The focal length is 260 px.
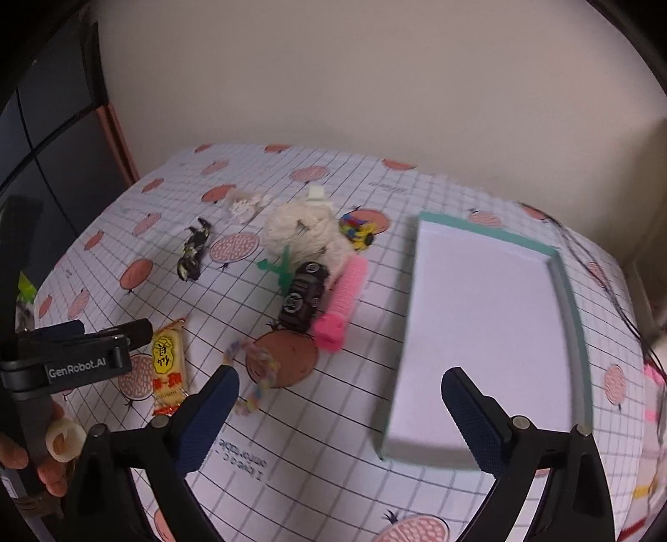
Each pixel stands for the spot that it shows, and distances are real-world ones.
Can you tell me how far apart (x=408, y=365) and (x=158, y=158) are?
1.346 meters

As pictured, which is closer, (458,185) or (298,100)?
(458,185)

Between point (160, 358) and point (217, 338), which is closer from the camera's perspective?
point (160, 358)

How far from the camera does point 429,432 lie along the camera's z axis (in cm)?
19.5

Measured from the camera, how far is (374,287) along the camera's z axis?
0.959 feet

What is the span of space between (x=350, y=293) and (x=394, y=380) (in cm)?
9.6

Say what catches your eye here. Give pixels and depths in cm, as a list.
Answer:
- tray (488, 334): 24.7 cm

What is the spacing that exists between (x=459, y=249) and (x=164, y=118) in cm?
114.7

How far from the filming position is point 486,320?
0.257 metres

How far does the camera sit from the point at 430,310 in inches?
10.56

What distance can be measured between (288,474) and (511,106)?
644mm

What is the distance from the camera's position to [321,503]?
16.3cm

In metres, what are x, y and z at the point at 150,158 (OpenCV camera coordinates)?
(-0.958, -0.693, 0.909)

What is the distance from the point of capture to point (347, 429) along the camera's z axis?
20.4 cm

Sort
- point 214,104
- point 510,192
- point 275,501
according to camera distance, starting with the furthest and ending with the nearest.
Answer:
point 214,104 → point 510,192 → point 275,501

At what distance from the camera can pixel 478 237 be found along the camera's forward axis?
32.3 cm

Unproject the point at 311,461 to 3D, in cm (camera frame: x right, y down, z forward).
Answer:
(-2.3, 14.4, 18.7)

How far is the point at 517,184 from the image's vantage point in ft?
1.334
